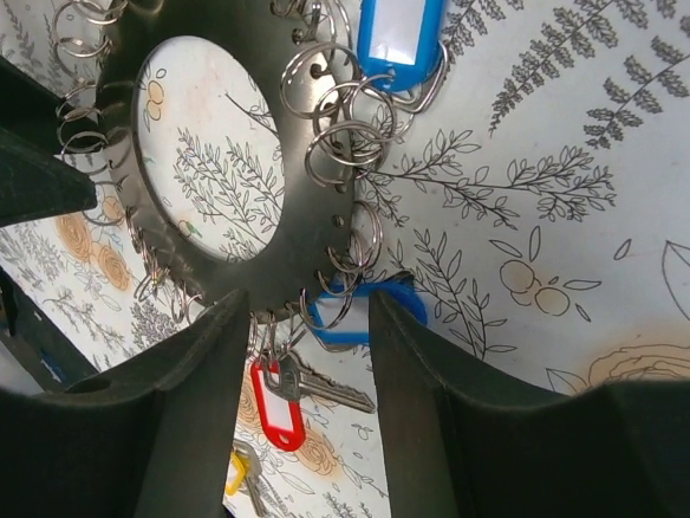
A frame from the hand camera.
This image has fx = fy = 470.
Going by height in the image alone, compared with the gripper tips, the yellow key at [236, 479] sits lower.
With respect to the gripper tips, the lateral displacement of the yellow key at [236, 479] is 4.1cm to the left.
